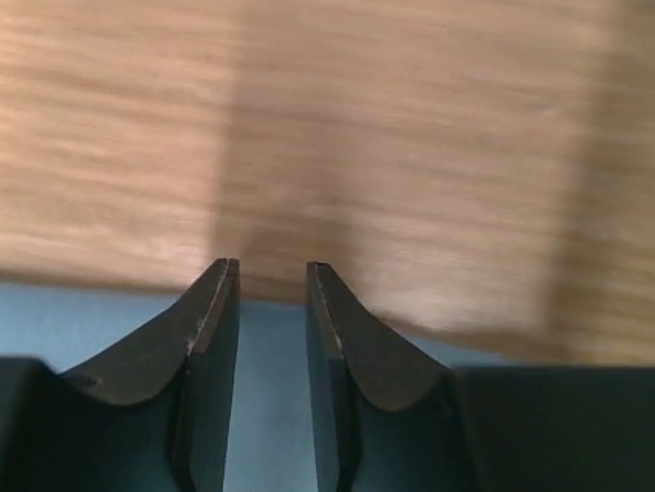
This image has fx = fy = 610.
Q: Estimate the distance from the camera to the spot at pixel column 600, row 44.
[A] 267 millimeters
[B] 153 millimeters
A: [B]
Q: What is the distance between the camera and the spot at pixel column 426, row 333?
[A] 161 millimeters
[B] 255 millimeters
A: [A]
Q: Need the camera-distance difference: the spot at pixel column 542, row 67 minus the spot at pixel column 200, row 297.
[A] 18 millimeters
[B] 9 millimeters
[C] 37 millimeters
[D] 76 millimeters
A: [C]
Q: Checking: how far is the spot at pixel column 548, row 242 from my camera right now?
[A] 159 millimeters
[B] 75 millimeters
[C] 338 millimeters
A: [A]
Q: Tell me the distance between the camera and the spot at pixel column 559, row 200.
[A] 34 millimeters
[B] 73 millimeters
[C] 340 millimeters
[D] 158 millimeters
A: [D]
